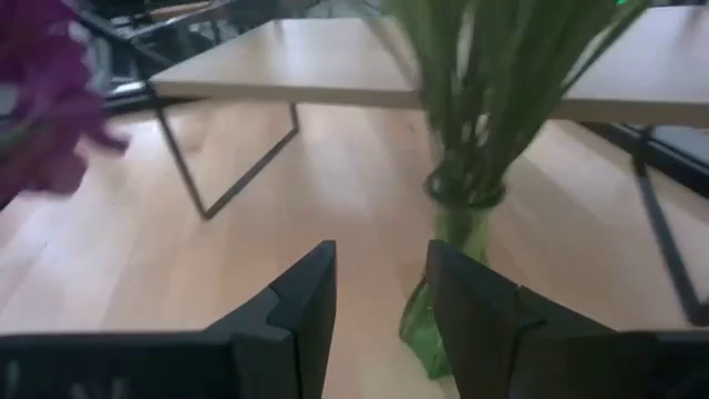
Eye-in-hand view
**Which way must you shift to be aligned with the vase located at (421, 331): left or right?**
right

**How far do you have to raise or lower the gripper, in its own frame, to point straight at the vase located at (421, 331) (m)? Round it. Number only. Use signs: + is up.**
-0.11

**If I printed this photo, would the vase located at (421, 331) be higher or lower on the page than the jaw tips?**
lower

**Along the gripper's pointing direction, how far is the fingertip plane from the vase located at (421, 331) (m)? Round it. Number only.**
0.09

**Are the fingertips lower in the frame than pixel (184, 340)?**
no

